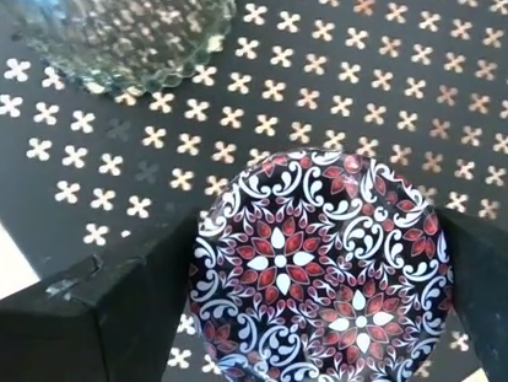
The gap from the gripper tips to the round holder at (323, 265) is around 0.020 meters.
